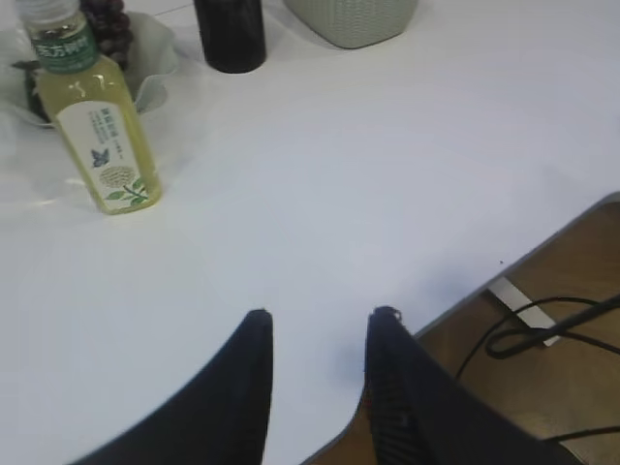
Operator: What distance is point (559,395) from the camera at? Answer in millimetres.
Robot: 1120 mm
Operator: Quick sanity check: point (138,155) more than 920 mm out from the camera? Reply YES or NO.
Robot: NO
Operator: Depth of point (607,443) from the viewer? Answer in millimetres.
Robot: 1018 mm
